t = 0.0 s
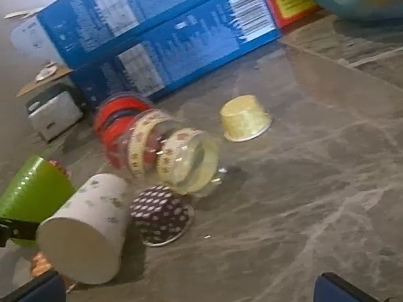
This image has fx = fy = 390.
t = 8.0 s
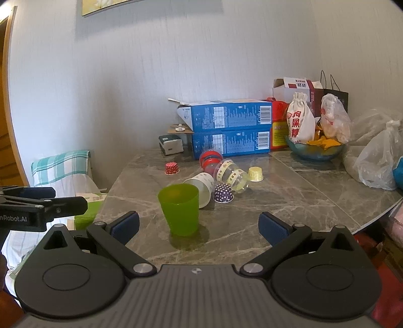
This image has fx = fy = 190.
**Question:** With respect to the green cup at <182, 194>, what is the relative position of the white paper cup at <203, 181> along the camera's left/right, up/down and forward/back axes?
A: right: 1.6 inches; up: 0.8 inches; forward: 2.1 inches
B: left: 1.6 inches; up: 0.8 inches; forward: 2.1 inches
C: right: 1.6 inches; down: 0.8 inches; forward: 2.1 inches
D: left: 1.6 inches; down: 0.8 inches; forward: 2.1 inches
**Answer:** A

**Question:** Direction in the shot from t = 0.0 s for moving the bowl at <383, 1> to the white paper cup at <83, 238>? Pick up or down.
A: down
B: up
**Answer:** A

